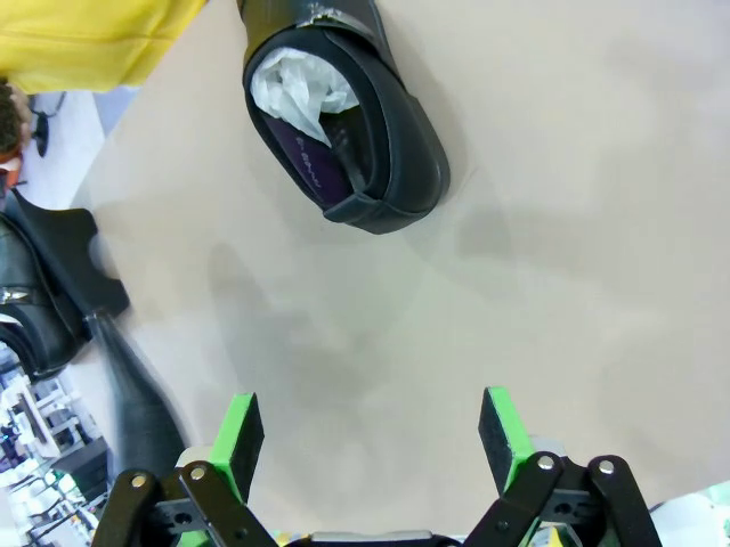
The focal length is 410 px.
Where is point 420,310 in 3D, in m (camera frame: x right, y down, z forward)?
(0.042, 0.022, 0.312)

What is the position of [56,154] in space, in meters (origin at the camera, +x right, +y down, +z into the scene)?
(-2.233, -0.919, 2.303)

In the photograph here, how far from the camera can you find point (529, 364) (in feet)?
0.930

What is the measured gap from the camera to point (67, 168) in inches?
88.42

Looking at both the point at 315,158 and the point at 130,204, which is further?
the point at 130,204

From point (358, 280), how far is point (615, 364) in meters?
0.206

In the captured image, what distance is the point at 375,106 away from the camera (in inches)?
8.15

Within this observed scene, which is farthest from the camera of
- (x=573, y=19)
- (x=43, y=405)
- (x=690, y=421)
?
(x=43, y=405)

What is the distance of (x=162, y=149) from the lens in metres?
0.395

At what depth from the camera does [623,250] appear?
230mm

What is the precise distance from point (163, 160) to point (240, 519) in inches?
16.44

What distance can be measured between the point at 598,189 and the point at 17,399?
3015mm

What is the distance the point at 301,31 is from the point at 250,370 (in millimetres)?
339

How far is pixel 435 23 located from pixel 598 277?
20.2cm

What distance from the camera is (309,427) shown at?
1.356ft

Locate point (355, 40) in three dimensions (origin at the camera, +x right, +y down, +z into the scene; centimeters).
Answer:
(-0.6, -14.3, 21.8)

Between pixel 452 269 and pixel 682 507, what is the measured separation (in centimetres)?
42.9

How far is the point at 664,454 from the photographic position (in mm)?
247

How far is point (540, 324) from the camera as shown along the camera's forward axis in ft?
0.890

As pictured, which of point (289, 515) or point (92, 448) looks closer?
point (289, 515)

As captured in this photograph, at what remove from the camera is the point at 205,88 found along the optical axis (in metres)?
0.345

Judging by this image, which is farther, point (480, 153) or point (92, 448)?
point (92, 448)

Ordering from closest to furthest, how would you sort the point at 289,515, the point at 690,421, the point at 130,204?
the point at 690,421 < the point at 130,204 < the point at 289,515
